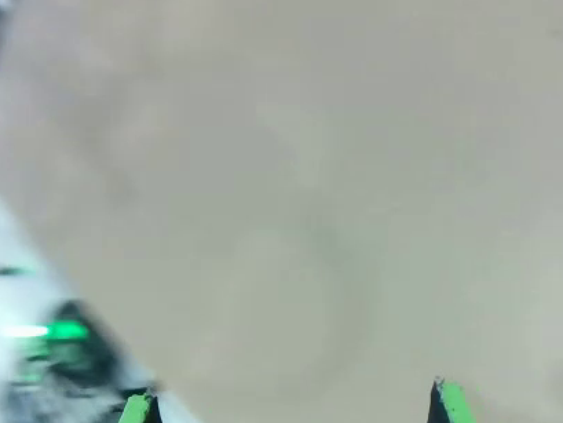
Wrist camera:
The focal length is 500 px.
distance from camera to the point at x=383, y=276:
35.3 centimeters.
further back: the point at x=483, y=84 or the point at x=150, y=240:
The point at x=150, y=240.
depth of the point at x=514, y=237:
30.7 centimeters.
